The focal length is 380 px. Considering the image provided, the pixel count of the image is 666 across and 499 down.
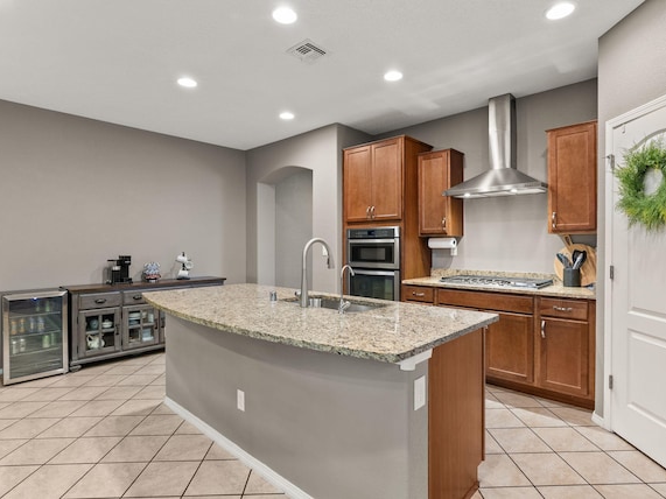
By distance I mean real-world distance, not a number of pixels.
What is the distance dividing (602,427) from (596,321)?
73 centimetres

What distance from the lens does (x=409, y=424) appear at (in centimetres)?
146

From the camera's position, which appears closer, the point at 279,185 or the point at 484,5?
the point at 484,5

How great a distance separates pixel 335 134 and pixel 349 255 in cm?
150

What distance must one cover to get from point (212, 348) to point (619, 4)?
11.0ft

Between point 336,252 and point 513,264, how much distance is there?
201cm

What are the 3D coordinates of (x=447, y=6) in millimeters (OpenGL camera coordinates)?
(714, 1512, -2331)

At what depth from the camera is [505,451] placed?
2330 mm

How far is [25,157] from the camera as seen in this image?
4118 mm

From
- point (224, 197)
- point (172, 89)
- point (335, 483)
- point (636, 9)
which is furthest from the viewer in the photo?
point (224, 197)

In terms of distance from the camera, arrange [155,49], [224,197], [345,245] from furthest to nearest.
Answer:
[224,197] > [345,245] > [155,49]

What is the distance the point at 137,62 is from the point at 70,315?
2.66 metres

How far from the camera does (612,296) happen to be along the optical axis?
2.50 metres

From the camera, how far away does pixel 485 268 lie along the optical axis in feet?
13.2

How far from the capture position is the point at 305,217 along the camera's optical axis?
231 inches

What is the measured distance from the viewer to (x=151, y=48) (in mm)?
2890

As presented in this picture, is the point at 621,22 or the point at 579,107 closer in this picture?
the point at 621,22

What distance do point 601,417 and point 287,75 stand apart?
3.64 metres

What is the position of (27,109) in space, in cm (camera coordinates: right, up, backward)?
(-321, 148, -412)

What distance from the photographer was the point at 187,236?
5.41 metres

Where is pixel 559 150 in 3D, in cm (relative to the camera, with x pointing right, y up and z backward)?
(192, 83, -313)

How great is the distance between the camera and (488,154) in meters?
3.95

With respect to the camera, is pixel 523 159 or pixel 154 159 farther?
pixel 154 159
